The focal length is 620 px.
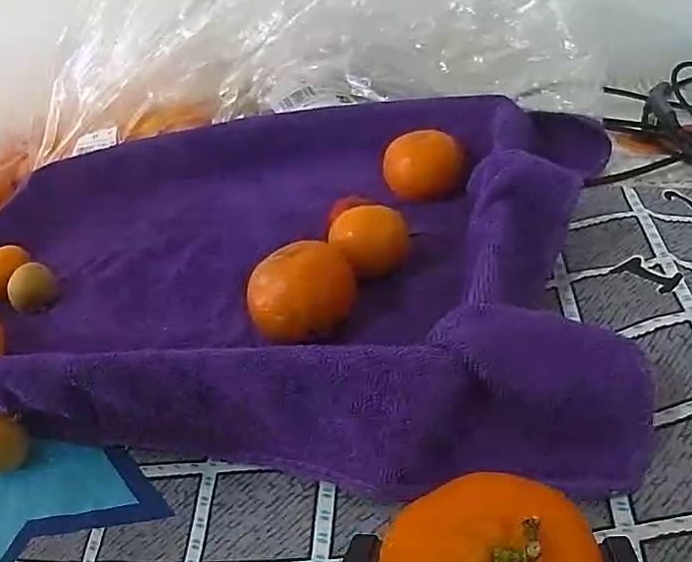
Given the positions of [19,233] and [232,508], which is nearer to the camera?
[232,508]

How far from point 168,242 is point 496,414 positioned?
22.7 cm

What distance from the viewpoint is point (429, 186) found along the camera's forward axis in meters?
0.289

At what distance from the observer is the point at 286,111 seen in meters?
0.359

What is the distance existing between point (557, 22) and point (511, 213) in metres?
0.228

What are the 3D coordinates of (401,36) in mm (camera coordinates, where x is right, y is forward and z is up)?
(30, 398, 168)

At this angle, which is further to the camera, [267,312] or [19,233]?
[19,233]

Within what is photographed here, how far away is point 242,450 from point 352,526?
4.5 centimetres

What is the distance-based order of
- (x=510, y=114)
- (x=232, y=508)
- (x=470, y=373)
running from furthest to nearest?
1. (x=510, y=114)
2. (x=232, y=508)
3. (x=470, y=373)

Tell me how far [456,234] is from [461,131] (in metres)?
0.075

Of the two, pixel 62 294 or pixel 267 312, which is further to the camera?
pixel 62 294

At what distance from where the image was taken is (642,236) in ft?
0.781

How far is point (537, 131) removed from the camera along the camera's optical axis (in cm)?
30.5

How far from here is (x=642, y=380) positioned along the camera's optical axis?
14.6cm

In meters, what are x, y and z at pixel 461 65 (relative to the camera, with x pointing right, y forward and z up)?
(0.072, 0.400, 0.149)

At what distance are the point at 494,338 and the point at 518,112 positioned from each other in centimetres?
18.0

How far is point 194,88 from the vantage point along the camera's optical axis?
0.451m

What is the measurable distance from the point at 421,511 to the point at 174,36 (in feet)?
1.467

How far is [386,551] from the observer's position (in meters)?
0.099

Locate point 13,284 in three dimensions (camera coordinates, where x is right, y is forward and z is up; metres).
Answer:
(-0.183, 0.302, 0.006)

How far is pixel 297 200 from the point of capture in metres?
0.328

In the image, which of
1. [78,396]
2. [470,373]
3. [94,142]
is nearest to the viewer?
[470,373]

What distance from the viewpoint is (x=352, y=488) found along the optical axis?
17.2cm
